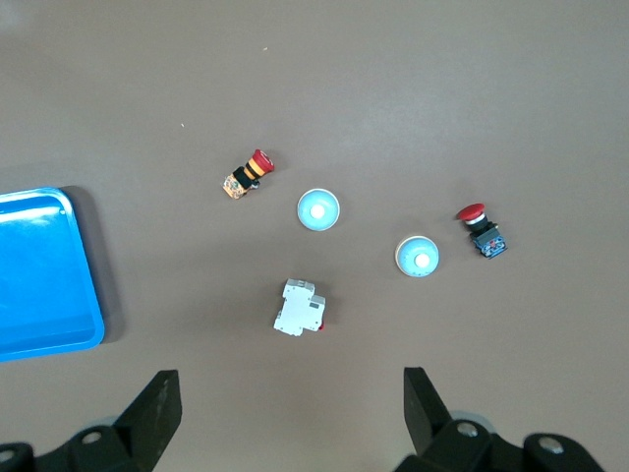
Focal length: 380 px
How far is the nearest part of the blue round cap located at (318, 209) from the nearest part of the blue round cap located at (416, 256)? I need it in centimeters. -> 10.1
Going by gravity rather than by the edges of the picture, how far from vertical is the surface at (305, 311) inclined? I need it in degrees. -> 88
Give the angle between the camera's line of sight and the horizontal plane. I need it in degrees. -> 80
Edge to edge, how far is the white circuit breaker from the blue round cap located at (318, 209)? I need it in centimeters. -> 8.0
